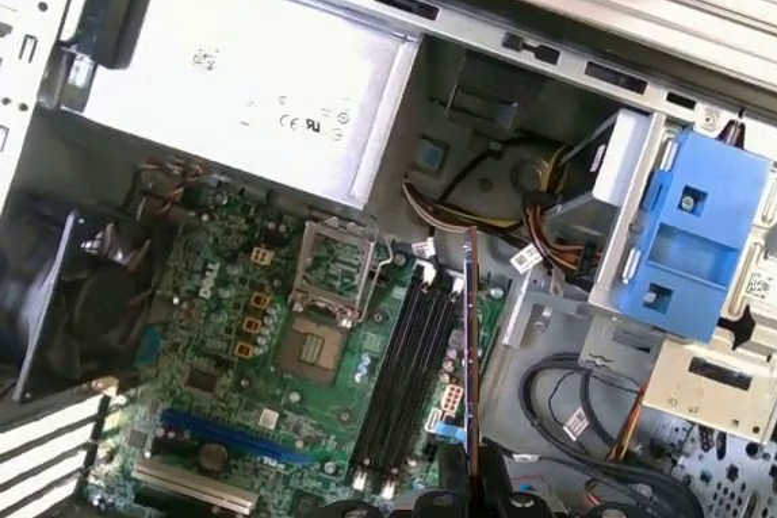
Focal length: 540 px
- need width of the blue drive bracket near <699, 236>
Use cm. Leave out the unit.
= 4.5
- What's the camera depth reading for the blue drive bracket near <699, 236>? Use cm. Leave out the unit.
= 22.4
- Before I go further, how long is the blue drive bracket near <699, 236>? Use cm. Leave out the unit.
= 8.1
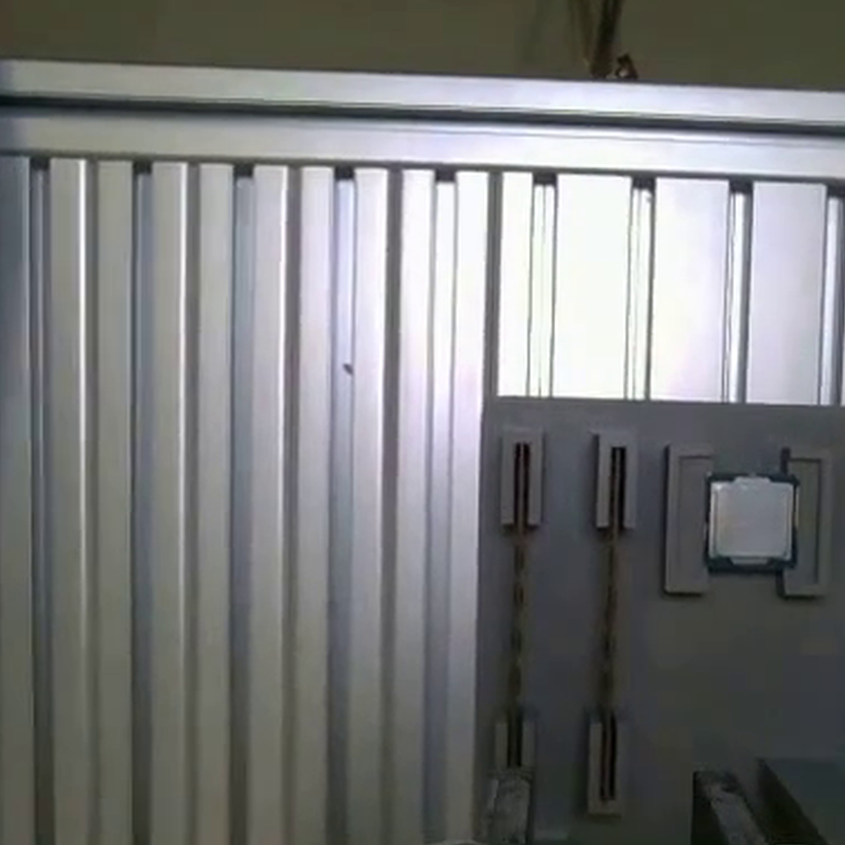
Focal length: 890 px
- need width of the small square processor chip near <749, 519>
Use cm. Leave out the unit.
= 3.4
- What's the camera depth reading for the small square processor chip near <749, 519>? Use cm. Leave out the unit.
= 34.1
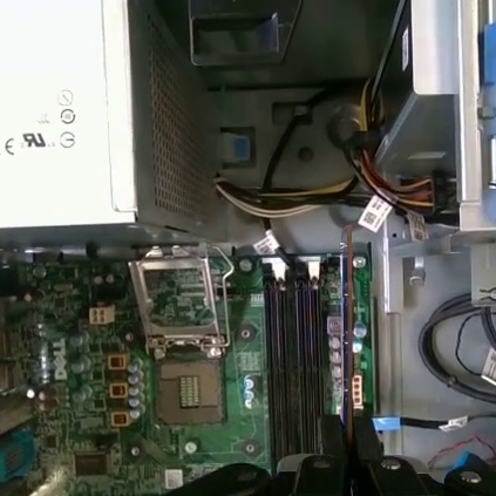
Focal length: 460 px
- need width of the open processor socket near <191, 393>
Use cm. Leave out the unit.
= 4.1
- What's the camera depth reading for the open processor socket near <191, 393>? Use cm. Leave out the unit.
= 29.9
